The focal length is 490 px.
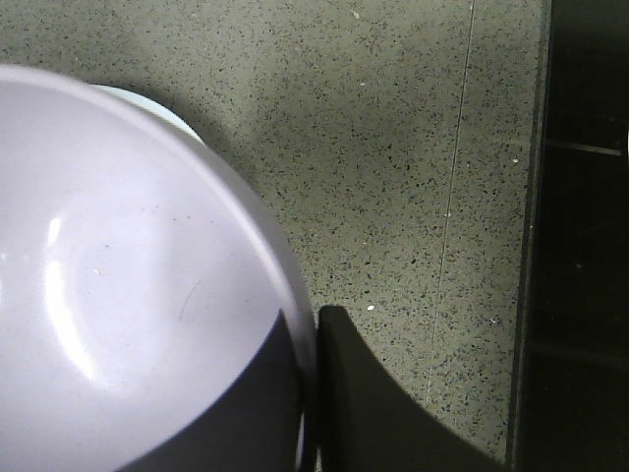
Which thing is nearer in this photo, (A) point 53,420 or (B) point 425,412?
(B) point 425,412

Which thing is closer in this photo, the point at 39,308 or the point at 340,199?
the point at 39,308

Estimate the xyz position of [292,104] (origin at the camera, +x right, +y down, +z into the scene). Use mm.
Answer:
(-17, -89, 377)

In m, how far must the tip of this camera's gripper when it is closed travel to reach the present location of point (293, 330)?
0.022

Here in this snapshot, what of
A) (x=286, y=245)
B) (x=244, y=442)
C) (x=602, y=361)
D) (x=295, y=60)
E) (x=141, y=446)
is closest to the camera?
(x=244, y=442)

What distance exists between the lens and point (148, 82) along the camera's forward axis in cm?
38.6

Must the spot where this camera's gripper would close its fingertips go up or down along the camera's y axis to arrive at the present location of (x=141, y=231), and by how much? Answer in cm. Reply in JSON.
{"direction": "up", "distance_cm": 2.6}

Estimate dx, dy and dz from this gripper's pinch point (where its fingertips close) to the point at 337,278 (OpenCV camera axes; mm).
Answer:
(16, 11, 221)

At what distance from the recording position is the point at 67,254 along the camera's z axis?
0.159m

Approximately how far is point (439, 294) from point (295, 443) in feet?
0.944

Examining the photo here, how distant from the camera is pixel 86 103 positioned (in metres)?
0.125

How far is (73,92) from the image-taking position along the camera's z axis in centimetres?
11.1

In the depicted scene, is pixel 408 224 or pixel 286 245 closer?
pixel 286 245

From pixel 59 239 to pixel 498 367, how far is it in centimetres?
27.9

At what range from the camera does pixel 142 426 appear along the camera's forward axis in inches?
6.01

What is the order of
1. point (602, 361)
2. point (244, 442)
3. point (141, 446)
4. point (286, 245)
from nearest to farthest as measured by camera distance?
1. point (244, 442)
2. point (286, 245)
3. point (141, 446)
4. point (602, 361)

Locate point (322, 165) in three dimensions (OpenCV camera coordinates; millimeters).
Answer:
(7, -41, 363)

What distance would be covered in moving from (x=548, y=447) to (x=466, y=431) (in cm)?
4.9

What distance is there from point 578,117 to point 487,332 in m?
0.173

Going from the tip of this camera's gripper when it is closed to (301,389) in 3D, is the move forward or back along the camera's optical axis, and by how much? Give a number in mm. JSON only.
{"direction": "back", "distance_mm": 26}

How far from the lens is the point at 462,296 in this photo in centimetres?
33.6

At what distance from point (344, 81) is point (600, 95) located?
0.190 meters

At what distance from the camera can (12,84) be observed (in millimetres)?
117

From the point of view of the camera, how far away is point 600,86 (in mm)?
366

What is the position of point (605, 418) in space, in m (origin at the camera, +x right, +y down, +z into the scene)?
(0.182, 0.124, 0.306)

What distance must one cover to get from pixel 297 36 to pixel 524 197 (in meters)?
0.215

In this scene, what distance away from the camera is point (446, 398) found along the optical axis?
320 mm
